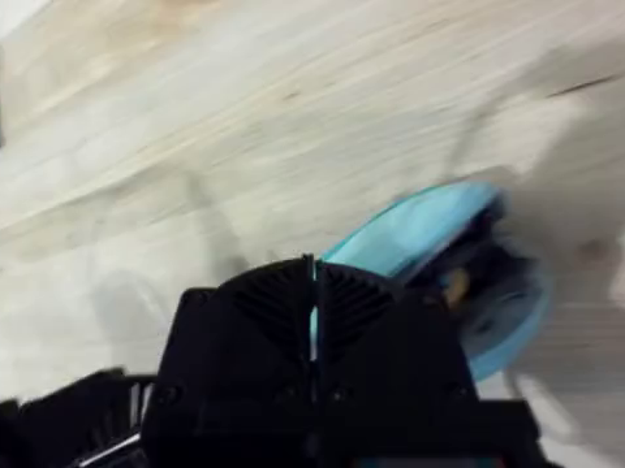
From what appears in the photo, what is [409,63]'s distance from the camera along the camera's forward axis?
0.939 ft

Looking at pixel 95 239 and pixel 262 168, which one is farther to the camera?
pixel 95 239

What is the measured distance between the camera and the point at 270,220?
0.351m

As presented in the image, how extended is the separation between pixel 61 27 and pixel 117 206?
17.5 centimetres

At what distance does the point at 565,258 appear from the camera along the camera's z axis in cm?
26.1

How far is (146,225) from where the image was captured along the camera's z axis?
16.31 inches

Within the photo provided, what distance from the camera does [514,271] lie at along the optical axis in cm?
24.2

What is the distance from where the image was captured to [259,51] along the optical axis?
1.101 feet

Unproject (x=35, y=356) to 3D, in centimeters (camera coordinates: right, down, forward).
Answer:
(-30.7, 13.7, 52.8)

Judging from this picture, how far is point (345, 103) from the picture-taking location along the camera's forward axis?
310 mm

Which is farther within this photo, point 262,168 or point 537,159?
point 262,168

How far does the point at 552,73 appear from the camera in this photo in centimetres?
25.1

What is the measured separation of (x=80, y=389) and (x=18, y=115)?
35.2 centimetres

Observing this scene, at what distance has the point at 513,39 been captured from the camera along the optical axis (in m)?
0.258

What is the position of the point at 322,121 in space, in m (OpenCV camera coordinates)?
(0.007, -0.076, 0.320)

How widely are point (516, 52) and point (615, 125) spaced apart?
2.49 inches

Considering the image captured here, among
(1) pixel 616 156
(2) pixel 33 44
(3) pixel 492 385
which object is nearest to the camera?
(1) pixel 616 156

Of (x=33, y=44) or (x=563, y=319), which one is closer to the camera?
(x=563, y=319)

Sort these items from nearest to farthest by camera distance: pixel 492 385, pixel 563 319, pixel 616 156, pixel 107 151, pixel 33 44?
pixel 616 156 < pixel 563 319 < pixel 492 385 < pixel 107 151 < pixel 33 44

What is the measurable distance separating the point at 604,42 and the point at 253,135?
22.1 centimetres

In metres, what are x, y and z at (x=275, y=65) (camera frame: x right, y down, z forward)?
(-0.026, -0.118, 0.331)

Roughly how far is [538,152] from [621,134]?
0.127 ft

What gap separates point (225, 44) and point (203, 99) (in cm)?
4.4
